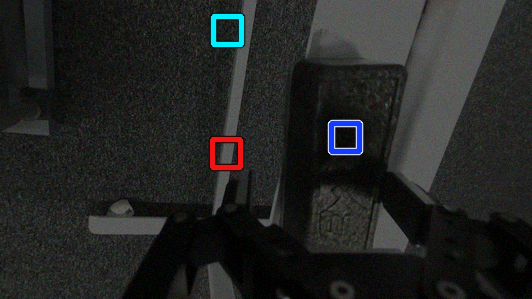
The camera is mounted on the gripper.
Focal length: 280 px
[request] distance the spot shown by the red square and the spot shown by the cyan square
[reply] 37.6 cm
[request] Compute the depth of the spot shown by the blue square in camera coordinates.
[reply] 13.7 cm
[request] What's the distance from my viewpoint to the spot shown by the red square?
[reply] 82.4 cm
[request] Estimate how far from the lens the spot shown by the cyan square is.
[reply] 86.1 cm
